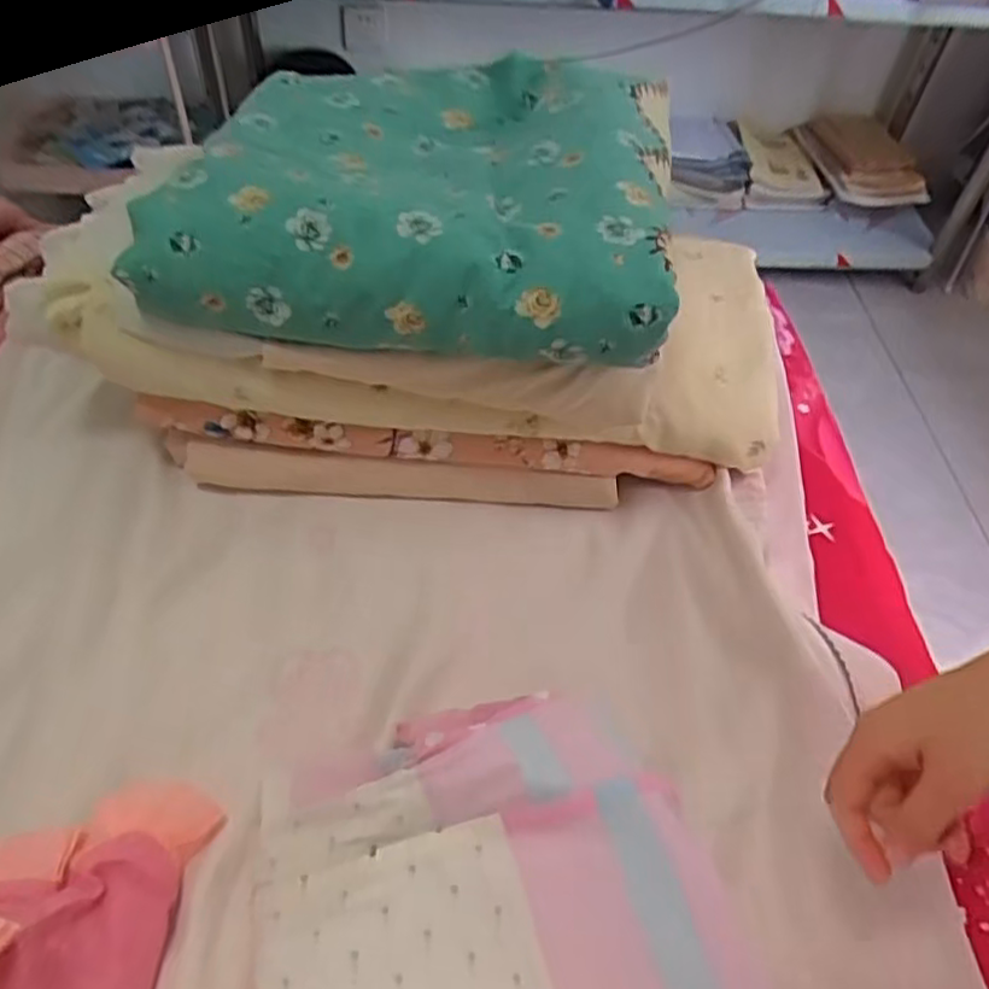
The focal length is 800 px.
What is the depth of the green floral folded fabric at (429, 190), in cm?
61.5
